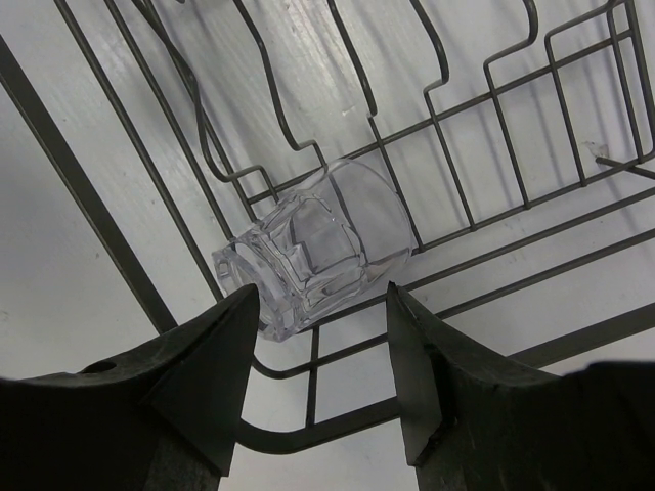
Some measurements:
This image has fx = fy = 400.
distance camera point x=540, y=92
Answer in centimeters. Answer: The camera is 21.8cm from point x=540, y=92.
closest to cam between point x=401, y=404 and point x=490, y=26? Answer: Point x=401, y=404 is nearer the lens.
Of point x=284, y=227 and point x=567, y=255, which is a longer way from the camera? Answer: Point x=567, y=255 is farther.
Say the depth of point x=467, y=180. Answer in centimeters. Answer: 23.2cm, roughly.
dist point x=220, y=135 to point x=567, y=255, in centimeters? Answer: Somewhere around 21.9cm.
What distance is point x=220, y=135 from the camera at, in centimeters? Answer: 22.7cm from the camera.
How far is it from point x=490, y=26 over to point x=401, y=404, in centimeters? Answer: Estimated: 19.7cm.
